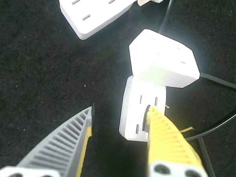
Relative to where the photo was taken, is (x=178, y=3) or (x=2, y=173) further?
(x=178, y=3)

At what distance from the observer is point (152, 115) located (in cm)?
12.6

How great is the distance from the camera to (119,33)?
0.15 m

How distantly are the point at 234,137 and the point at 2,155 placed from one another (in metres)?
0.20

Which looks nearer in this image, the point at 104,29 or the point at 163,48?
the point at 163,48

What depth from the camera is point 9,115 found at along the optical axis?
0.13 m

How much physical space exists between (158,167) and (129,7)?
4.48 inches

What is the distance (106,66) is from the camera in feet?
0.49

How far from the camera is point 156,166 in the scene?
83mm

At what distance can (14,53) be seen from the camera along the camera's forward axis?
135 mm

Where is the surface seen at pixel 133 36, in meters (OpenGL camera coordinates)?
(0.013, 0.044, -0.153)

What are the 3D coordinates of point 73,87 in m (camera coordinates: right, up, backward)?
(-0.036, 0.001, -0.144)

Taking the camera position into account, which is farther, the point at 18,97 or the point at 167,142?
the point at 18,97

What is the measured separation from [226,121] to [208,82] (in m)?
0.04

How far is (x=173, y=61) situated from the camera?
123mm

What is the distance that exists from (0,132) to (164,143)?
0.388 ft

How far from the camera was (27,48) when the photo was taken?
0.14m
